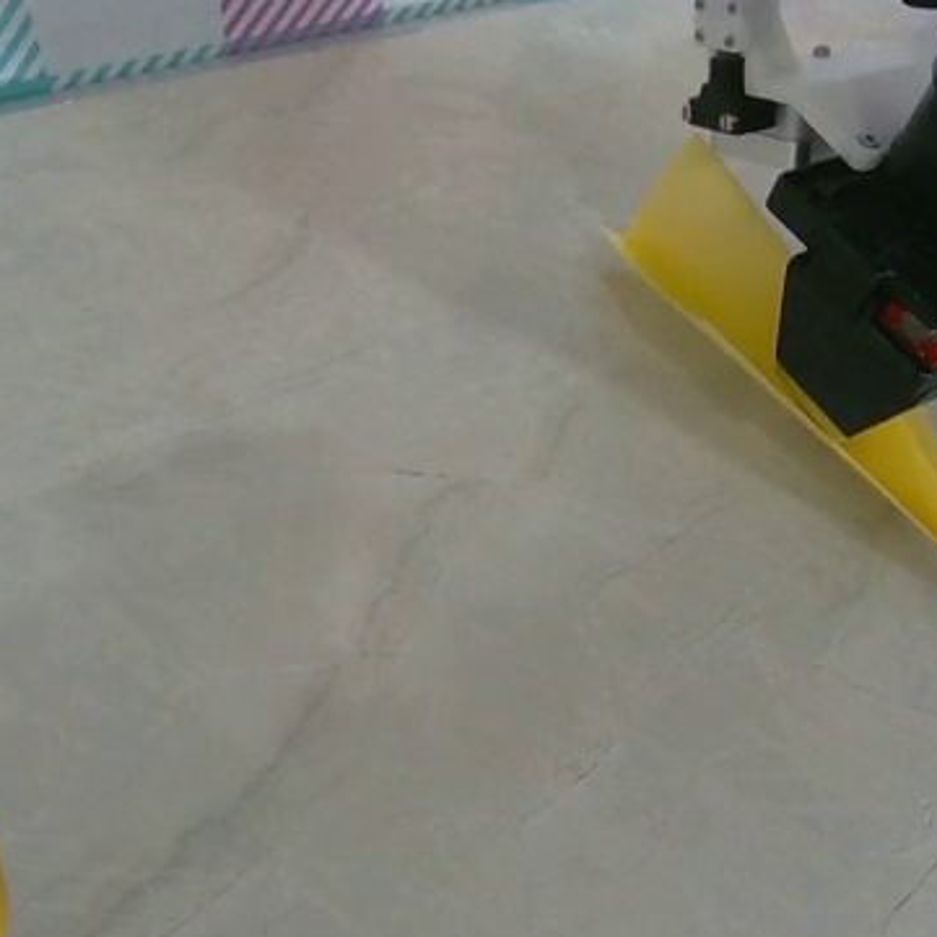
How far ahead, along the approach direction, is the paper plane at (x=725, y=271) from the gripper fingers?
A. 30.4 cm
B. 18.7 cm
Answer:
A. 30.4 cm
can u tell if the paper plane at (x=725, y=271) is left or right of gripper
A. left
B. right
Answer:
B. right
